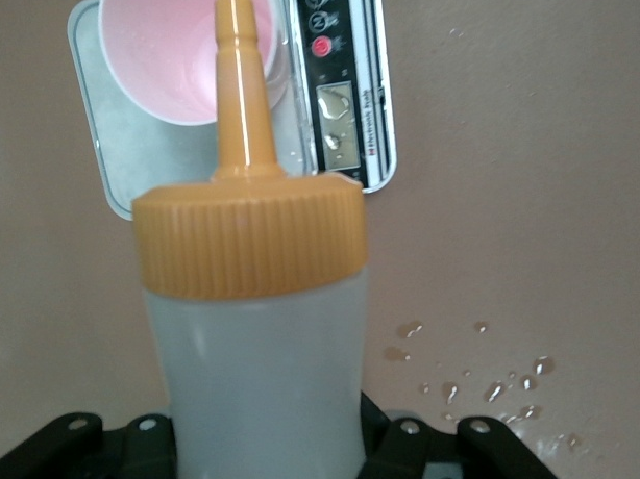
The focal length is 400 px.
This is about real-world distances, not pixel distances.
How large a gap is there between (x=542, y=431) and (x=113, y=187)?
0.366 meters

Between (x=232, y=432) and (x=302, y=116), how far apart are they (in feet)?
0.685

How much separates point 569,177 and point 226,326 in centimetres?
27.1

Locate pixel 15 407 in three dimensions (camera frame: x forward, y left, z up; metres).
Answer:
(0.378, 0.290, -0.160)

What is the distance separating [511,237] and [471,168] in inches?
2.24

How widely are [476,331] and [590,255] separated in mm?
93

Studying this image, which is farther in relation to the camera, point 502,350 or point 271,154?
point 502,350

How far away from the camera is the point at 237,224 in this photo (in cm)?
7.7

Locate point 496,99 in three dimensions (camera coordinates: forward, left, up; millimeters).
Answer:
(265, -116, 93)

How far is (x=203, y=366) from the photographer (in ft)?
0.274

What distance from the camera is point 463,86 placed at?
0.874 ft

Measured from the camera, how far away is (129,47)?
0.173 meters

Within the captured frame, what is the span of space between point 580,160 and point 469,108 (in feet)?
0.265

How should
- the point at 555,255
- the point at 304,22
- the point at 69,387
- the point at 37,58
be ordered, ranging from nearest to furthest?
1. the point at 304,22
2. the point at 555,255
3. the point at 37,58
4. the point at 69,387

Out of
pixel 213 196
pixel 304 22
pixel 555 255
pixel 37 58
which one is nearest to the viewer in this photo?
pixel 213 196

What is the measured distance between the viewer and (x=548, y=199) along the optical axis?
0.899 feet

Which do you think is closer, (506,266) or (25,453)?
(25,453)

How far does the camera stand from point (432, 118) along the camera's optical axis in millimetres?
273

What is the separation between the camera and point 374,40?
0.813 ft

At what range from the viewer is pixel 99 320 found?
1.129ft

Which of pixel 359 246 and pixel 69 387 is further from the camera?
pixel 69 387

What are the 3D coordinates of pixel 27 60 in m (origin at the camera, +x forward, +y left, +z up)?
(0.303, 0.223, 0.136)

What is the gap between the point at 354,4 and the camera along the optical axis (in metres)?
0.244
